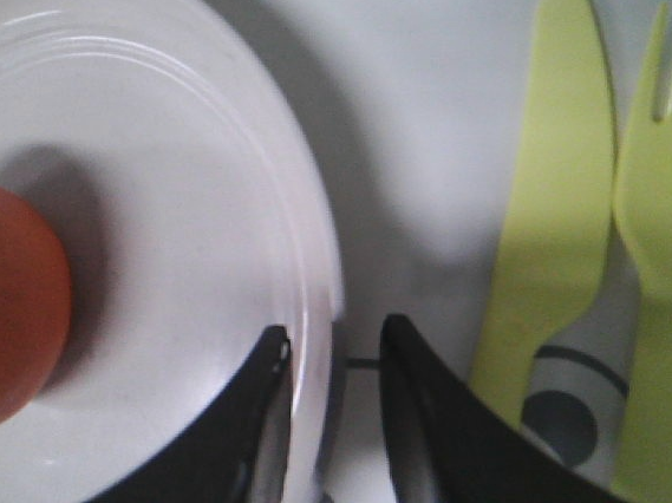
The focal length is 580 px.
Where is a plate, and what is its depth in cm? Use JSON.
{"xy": [113, 102], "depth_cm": 17.6}
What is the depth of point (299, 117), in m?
0.155
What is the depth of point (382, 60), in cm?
14.8
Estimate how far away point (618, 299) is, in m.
0.124
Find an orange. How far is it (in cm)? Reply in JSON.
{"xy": [13, 273], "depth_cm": 13.8}
